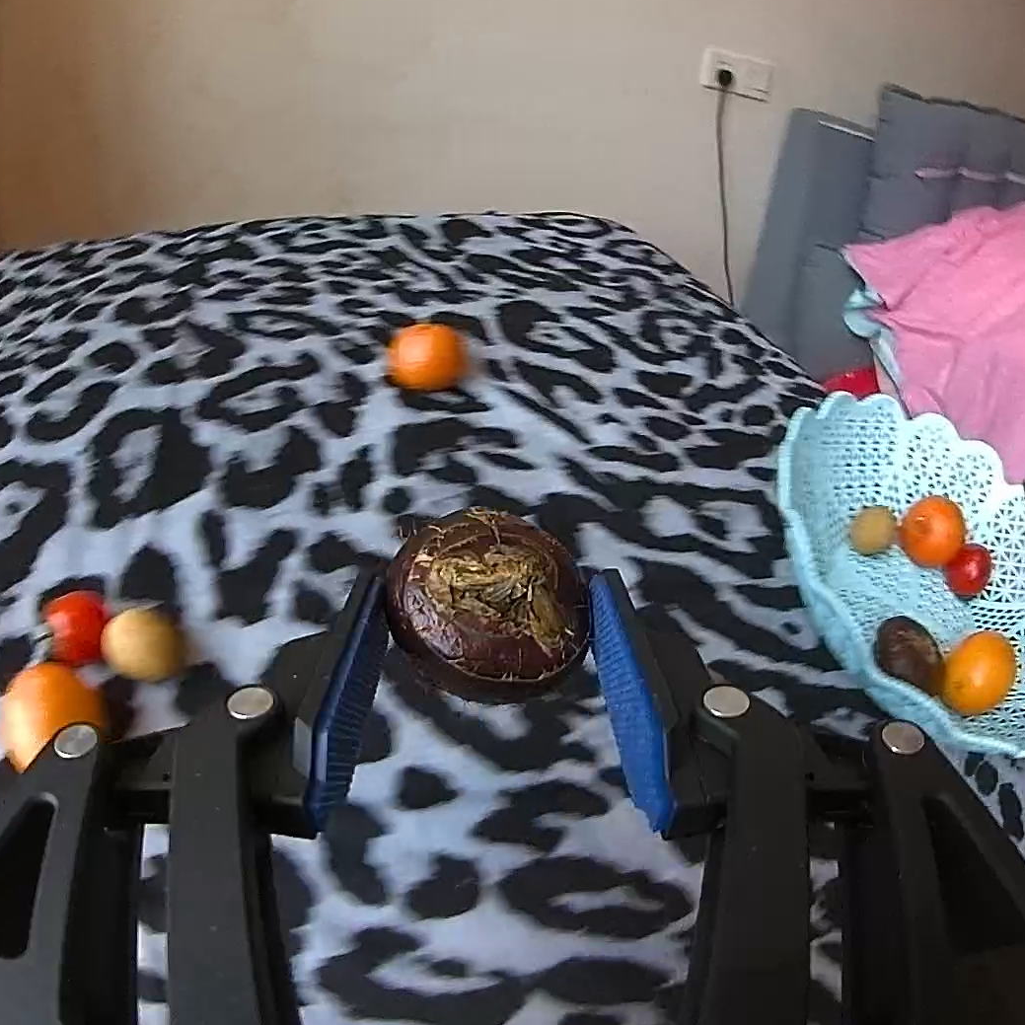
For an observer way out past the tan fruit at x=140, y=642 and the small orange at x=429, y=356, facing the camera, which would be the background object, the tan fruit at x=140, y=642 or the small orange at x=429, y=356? The tan fruit
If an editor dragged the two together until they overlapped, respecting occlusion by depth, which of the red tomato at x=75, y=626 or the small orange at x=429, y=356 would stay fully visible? The red tomato
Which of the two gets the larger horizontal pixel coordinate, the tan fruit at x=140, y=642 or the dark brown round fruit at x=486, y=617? The dark brown round fruit
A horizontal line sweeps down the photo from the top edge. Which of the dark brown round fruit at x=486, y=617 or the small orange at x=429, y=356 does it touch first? The small orange
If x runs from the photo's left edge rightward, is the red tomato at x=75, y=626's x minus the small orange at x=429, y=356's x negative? Yes
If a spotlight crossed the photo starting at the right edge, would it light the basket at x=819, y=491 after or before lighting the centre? Before
